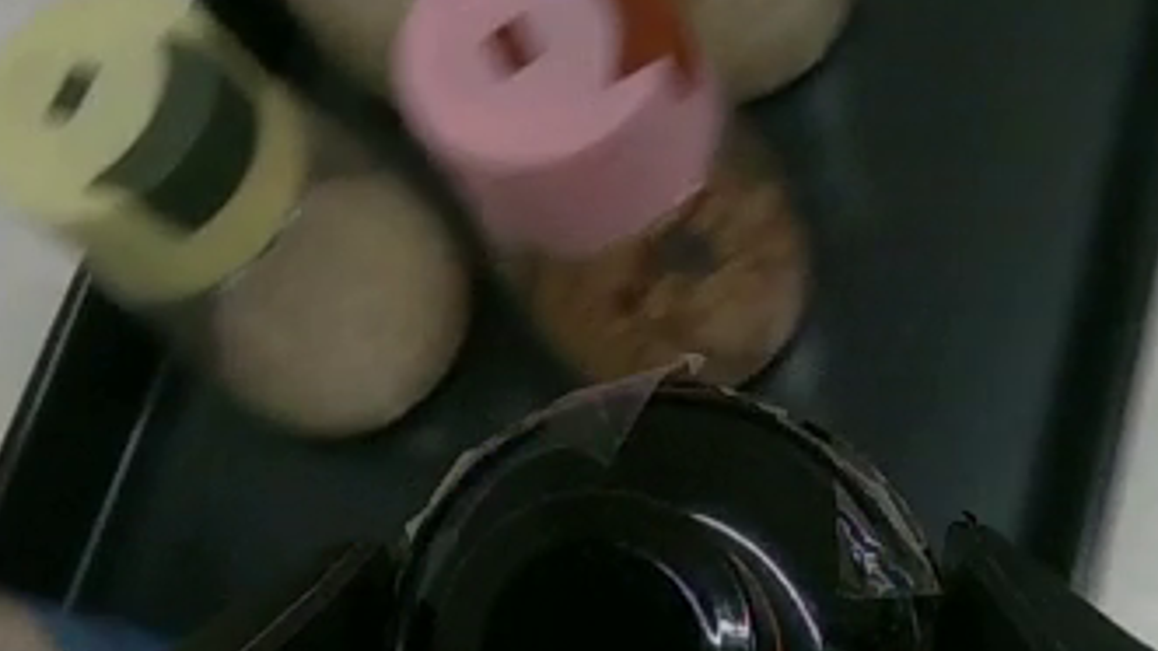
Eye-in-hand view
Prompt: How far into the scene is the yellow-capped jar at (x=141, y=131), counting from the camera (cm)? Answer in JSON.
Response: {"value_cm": 23.0}

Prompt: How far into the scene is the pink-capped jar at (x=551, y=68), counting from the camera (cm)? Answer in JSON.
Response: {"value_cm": 21.7}

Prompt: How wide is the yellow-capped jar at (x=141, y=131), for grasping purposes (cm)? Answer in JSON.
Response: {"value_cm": 5.0}

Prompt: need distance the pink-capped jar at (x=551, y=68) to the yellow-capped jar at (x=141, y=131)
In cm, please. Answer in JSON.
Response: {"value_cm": 7.2}

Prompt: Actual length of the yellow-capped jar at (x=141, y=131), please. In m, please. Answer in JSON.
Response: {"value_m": 0.113}

